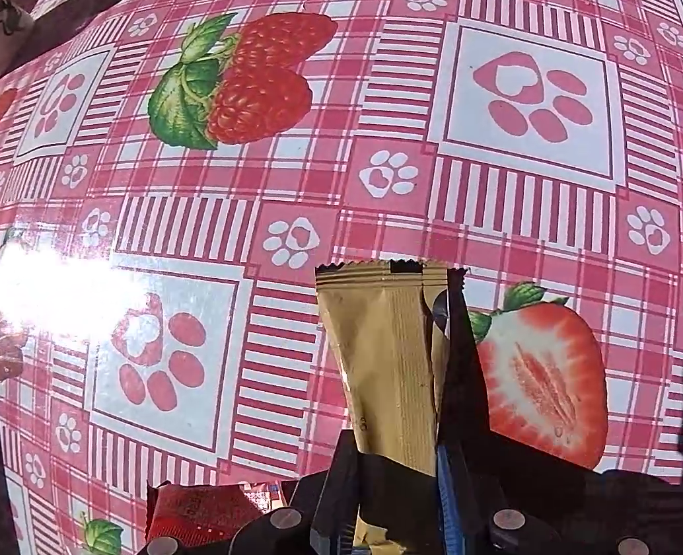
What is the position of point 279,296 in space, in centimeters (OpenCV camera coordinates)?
(-2.1, 0.6, 13.7)

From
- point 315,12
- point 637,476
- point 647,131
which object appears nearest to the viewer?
point 637,476

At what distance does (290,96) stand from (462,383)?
12.6cm

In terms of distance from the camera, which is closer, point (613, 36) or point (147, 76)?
point (613, 36)

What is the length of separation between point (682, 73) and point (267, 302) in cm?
21.3

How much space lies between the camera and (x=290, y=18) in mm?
164

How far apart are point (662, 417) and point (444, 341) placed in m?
0.089

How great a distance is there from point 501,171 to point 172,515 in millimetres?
161

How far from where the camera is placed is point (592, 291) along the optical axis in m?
0.118

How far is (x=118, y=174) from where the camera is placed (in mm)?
164

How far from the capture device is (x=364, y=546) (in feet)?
0.316

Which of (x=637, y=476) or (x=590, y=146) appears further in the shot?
(x=590, y=146)

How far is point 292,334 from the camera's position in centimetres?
13.4

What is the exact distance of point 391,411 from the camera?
104 mm

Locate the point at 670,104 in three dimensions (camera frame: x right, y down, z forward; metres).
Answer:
(0.138, -0.084, 0.124)

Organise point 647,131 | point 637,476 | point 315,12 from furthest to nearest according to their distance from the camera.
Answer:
point 315,12
point 647,131
point 637,476

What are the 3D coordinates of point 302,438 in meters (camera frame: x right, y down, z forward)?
(-0.014, 0.052, 0.127)

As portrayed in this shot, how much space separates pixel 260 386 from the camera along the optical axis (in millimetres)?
133

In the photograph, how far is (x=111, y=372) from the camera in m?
0.147

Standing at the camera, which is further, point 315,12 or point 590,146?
point 315,12

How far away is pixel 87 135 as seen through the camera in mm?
175

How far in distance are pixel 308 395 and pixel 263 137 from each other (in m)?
0.097
